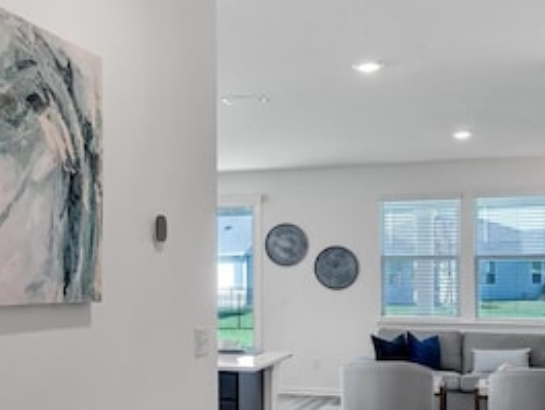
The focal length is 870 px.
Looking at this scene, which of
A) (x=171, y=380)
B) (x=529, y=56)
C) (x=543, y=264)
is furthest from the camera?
(x=543, y=264)

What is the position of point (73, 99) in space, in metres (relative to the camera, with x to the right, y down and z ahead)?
(-0.54, -0.29, 2.33)

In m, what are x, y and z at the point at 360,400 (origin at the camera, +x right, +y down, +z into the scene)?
(0.65, 1.46, 6.56)

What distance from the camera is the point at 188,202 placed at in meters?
3.24

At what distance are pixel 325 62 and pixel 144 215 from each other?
232 centimetres

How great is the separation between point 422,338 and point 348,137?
245 cm

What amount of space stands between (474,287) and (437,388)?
1792mm

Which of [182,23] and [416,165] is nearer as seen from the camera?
[182,23]

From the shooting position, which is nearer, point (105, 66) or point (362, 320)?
point (105, 66)

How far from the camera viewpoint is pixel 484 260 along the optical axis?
952 centimetres

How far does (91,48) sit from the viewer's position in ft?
8.35

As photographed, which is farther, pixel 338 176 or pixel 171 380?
pixel 338 176

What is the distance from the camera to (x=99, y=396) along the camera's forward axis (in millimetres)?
2472

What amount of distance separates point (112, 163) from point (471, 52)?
2757 mm

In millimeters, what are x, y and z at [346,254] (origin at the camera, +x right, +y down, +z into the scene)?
(800, 556, 9868)

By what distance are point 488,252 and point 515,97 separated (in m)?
3.69

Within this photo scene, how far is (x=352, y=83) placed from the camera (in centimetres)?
547

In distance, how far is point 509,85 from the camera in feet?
18.7

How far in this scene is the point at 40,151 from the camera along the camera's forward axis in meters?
2.14

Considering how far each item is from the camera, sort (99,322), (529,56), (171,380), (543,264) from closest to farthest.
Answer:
(99,322)
(171,380)
(529,56)
(543,264)

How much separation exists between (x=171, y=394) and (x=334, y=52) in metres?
2.31

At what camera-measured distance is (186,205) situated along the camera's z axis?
322cm

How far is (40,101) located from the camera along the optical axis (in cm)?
216
